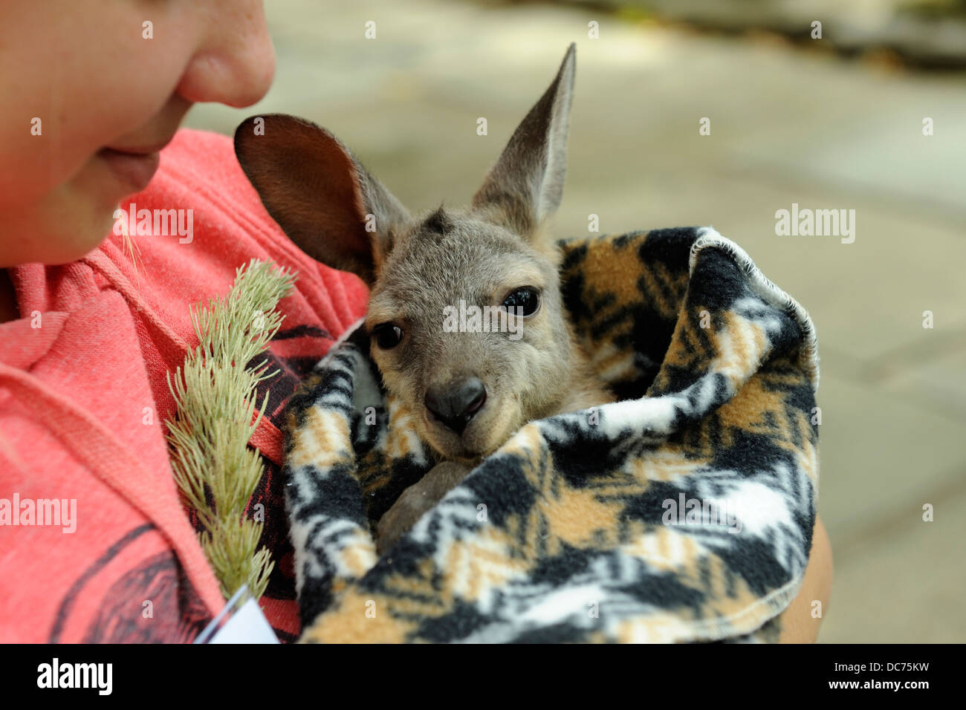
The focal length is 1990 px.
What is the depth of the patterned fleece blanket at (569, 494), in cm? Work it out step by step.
Endpoints: (285, 435), (817, 435)
Physical span ≈ 18.2 cm
Span in the image = 817 − 285 = 532 px
Depth = focal length × physical span ÷ span in the image = 1990 × 18.2 ÷ 532 = 68.1 cm
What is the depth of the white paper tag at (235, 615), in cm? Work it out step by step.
Endpoints: (193, 641), (279, 641)
Physical span ≈ 2.8 cm
Span in the image = 279 − 193 = 86 px
Depth = focal length × physical span ÷ span in the image = 1990 × 2.8 ÷ 86 = 64.8 cm
